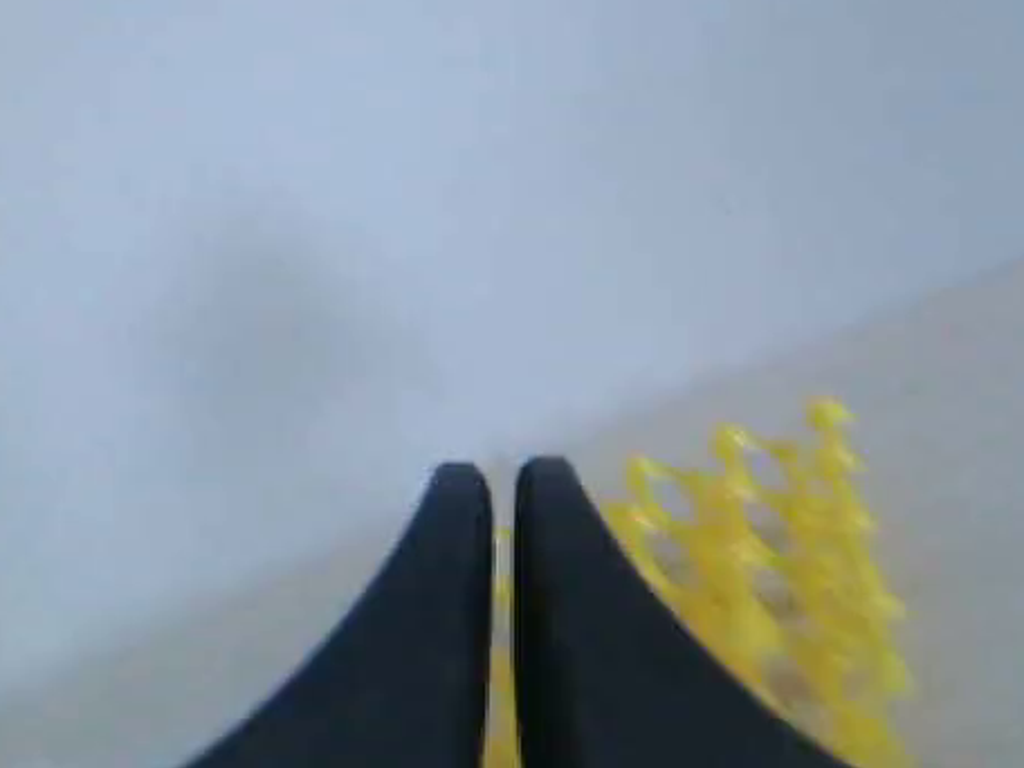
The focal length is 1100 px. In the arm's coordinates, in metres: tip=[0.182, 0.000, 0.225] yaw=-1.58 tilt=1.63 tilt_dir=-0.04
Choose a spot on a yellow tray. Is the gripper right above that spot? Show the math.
Yellow tray: pixel (793, 560)
Going straight down, the gripper lands: below the image
Gap right in the image: about 0.022 m
Gap up in the image: about 0.323 m
Image right, in the arm's axes = (cos(yaw), sin(yaw)) = (cos(-1.58), sin(-1.58)) = (-0.009, -1.000)
Image up, in the arm's axes = (-sin(yaw), cos(yaw)) = (1.000, -0.009)
Move = gap right * image right + gap up * image up = 0.022 * (-0.009, -1.000) + 0.323 * (1.000, -0.009) = (0.323, -0.025) m
Goal = tip + move = (0.182, 0.000) + (0.323, -0.025) = (0.505, -0.025) m
Distance to move = sqrt(0.323^2 + (-0.025)^2) = 0.324 m
Lined up (within 0.02 m)? 0.324 >= 0.02, so no
